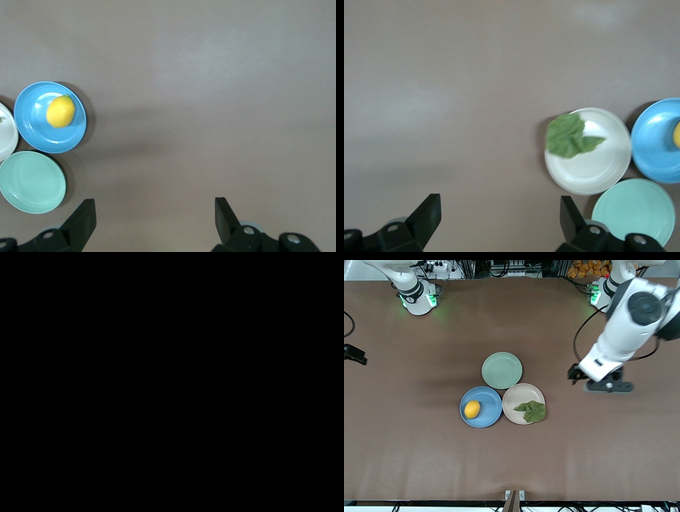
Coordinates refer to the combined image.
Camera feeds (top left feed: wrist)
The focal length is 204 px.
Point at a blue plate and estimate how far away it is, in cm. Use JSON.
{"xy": [34, 133], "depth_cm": 57.8}
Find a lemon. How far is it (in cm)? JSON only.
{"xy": [60, 110], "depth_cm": 51.6}
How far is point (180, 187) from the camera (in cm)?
61.1
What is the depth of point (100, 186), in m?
0.62
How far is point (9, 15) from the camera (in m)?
0.53
